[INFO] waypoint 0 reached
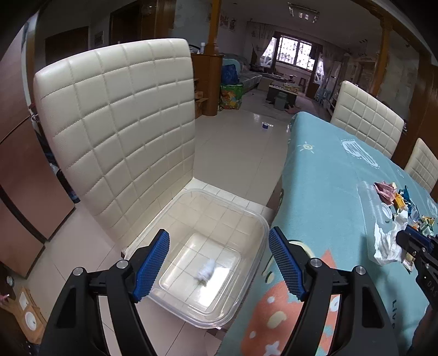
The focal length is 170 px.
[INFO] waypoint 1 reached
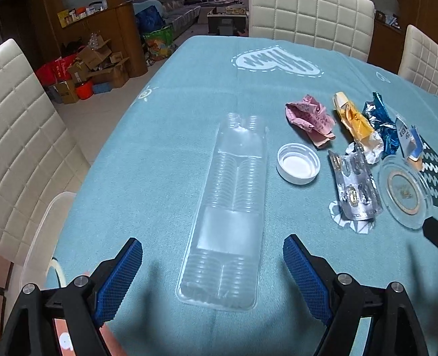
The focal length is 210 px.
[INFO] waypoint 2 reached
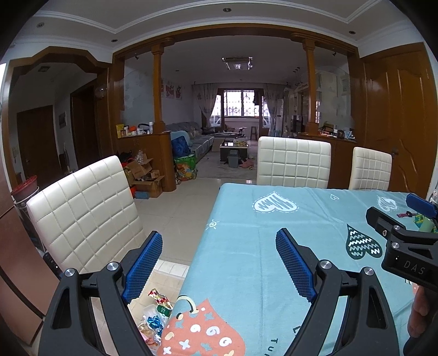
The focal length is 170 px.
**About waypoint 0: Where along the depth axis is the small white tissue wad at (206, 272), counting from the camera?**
15.8 inches

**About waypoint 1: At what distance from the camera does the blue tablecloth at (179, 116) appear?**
8.9 inches

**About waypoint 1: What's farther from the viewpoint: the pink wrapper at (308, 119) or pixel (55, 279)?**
The pink wrapper at (308, 119)

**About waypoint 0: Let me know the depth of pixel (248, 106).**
103.1 inches

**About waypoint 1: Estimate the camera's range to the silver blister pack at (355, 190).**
6.0 inches

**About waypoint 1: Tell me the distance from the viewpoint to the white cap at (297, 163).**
6.8 inches

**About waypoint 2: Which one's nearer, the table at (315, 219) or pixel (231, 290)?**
Pixel (231, 290)

